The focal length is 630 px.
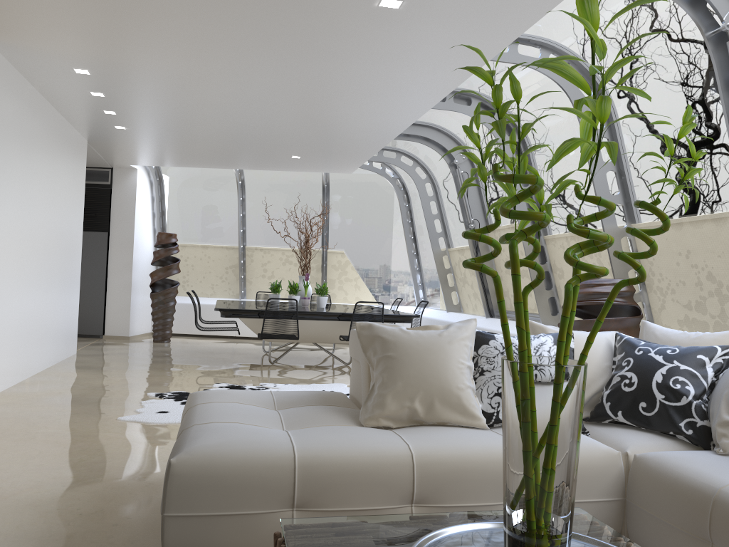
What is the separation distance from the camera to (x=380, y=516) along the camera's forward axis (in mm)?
1861

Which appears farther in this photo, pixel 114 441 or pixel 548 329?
pixel 114 441

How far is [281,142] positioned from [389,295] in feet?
15.3

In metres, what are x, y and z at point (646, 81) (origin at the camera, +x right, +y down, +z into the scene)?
(2.23, -1.52, 5.00)

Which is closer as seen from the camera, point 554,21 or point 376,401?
point 376,401

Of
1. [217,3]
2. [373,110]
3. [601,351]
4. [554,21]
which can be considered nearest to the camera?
[601,351]

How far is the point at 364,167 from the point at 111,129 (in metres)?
4.10

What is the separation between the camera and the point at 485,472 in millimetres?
2486

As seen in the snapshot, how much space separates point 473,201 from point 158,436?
541 centimetres

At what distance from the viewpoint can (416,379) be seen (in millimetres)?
2844

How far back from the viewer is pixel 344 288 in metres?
12.0

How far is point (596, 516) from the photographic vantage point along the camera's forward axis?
2588 mm

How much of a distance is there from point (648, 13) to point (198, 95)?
4.06m

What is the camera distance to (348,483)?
236 centimetres

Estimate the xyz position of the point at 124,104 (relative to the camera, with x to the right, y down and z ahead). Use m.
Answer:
(-2.54, -1.79, 6.69)

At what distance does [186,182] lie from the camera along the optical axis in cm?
1160

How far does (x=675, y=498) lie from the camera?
234 centimetres

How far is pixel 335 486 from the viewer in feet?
7.72

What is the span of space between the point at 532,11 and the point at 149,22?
2646 millimetres

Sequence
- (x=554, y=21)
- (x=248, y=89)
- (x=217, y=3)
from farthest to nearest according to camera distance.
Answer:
(x=248, y=89) > (x=554, y=21) > (x=217, y=3)

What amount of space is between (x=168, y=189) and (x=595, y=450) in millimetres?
10391

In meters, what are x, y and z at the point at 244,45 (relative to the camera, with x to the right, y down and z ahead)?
(-0.92, -1.75, 4.85)

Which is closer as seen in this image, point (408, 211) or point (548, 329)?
point (548, 329)
